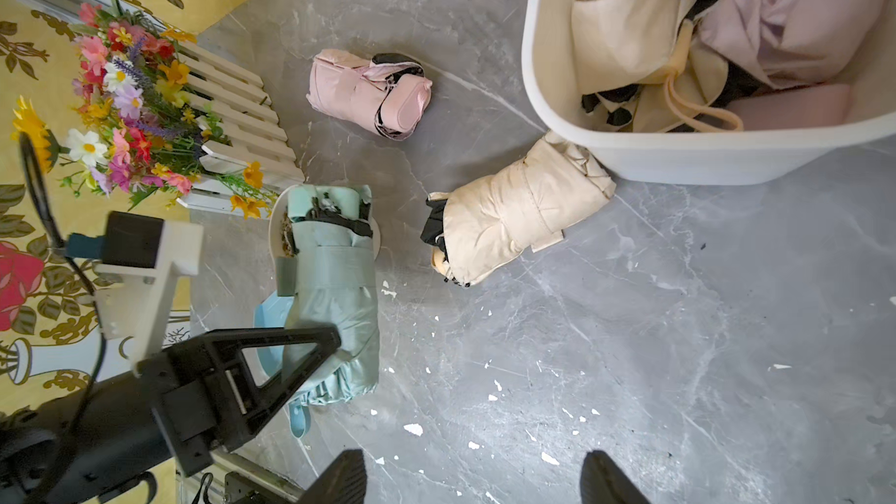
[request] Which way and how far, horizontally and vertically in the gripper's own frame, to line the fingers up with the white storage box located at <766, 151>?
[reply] 11.4 centimeters right, 7.2 centimeters up.
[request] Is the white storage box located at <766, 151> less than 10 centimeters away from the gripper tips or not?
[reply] No.
